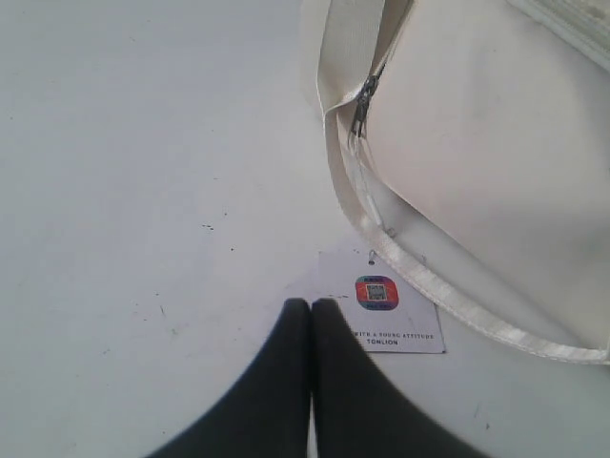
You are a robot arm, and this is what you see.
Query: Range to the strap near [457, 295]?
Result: about 28.2 cm
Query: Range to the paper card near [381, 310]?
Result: about 27.9 cm
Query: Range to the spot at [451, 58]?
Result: about 24.9 cm
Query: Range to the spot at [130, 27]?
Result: about 56.5 cm
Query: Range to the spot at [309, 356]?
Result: about 8.9 cm
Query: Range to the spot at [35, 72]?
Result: about 48.7 cm
